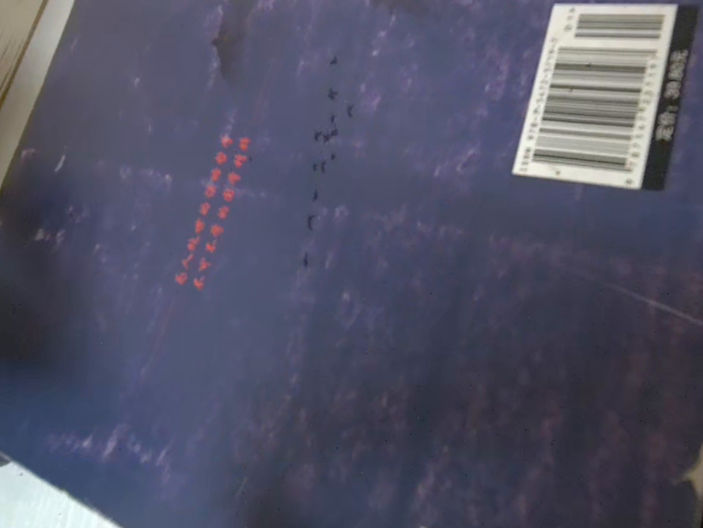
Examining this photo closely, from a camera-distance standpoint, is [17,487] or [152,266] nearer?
[152,266]

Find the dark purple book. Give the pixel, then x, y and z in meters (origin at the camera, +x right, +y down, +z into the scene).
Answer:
(359, 292), at (0.003, 0.006, 0.120)

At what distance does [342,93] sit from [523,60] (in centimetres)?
4.5

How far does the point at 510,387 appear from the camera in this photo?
0.102 meters

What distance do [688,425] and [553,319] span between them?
0.028 meters

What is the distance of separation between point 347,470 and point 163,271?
0.072 metres

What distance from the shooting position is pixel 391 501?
0.108 metres

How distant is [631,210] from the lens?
10.0 cm

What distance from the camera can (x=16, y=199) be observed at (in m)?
0.192

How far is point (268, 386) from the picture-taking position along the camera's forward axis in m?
0.125

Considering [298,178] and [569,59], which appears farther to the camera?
[298,178]

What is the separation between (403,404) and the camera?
4.35 inches

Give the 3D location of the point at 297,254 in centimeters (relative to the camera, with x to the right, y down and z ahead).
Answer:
(-1.2, -0.2, 13.1)

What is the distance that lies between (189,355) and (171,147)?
59 millimetres

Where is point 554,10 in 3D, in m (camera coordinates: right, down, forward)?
(0.046, -0.053, 0.119)

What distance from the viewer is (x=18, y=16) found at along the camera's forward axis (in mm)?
230

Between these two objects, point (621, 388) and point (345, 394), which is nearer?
point (621, 388)

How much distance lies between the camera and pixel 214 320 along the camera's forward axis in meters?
0.137
